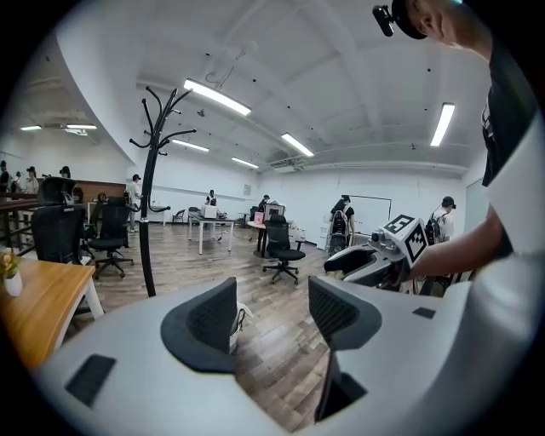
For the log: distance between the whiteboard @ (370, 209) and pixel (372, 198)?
0.28 m
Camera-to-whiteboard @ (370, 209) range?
2.68 m
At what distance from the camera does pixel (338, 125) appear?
2.79 m
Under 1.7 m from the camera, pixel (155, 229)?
No
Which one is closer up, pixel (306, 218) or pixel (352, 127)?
Pixel (352, 127)
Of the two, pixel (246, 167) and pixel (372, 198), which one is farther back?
Pixel (246, 167)
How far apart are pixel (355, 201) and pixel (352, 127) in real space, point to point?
2.03 m
